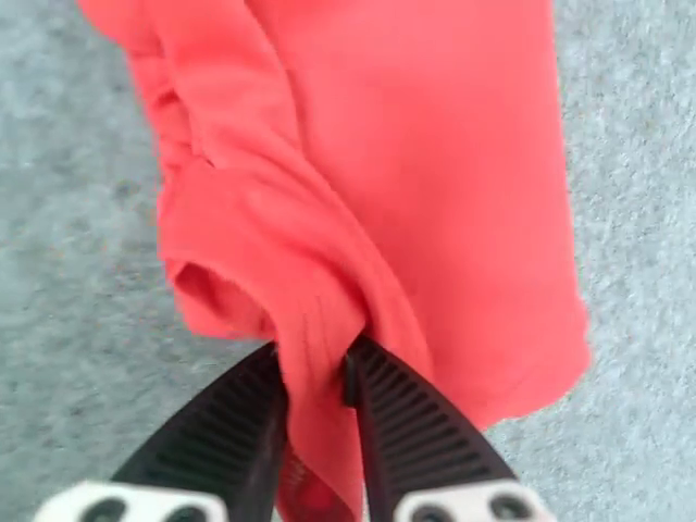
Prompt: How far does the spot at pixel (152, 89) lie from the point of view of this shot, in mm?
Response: About 130 millimeters from the camera.

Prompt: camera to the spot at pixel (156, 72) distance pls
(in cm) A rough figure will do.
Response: Close to 13 centimeters.

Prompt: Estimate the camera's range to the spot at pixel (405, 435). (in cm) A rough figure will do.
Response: Close to 9 centimeters.

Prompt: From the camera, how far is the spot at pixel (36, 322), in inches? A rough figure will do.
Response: Looks like 6 inches.

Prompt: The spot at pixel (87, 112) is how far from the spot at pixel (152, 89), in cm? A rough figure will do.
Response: ~2 centimeters

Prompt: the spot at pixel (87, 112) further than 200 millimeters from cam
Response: No

